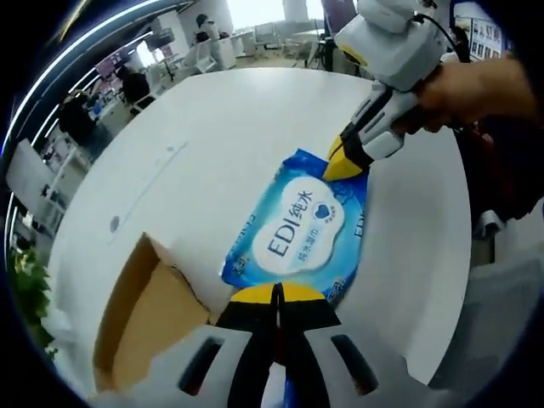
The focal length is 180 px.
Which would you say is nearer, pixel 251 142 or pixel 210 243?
pixel 210 243

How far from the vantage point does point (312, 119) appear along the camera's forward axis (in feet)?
1.028

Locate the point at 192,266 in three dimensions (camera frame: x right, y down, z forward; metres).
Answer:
(-0.109, 0.081, 0.199)

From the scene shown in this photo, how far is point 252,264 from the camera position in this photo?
16.0cm

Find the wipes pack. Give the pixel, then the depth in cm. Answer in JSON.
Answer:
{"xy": [302, 229], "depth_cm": 17.0}

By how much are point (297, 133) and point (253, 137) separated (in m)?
0.078

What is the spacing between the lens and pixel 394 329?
12.7 centimetres

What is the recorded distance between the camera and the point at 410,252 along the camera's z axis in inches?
6.62

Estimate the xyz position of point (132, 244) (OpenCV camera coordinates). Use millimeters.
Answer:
(-253, 72, 227)

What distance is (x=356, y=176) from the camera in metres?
0.189

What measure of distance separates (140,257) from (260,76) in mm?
601

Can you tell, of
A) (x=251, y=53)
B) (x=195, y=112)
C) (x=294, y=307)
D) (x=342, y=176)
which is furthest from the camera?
(x=251, y=53)

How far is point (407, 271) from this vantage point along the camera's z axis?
158 millimetres

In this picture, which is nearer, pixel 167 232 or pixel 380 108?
pixel 380 108

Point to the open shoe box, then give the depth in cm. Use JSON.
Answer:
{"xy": [144, 314], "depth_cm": 14.9}

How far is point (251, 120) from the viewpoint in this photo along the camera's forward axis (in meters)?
0.340

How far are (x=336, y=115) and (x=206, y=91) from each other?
466mm

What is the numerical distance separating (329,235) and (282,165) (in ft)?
0.323

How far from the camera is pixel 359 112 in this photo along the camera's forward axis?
6.18 inches
